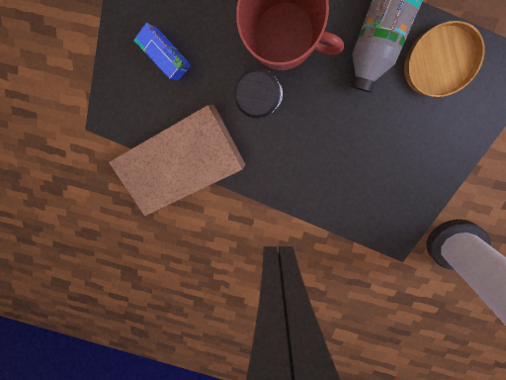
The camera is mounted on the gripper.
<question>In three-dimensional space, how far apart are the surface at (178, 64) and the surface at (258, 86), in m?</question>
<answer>~0.17 m.</answer>
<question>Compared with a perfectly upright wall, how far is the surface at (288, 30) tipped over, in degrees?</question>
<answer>~90°.</answer>
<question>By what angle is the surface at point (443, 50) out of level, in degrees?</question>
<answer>~0°.</answer>
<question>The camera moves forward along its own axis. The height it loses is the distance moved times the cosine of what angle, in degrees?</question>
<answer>~21°.</answer>
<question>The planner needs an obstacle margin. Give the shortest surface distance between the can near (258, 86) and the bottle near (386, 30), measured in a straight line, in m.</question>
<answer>~0.10 m.</answer>
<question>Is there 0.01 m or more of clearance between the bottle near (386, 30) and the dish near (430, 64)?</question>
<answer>Yes.</answer>
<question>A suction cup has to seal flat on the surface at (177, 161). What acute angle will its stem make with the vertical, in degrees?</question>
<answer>~0°.</answer>
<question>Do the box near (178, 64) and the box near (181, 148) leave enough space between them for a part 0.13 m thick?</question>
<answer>No.</answer>
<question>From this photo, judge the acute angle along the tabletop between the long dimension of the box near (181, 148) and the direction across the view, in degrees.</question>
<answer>~27°.</answer>
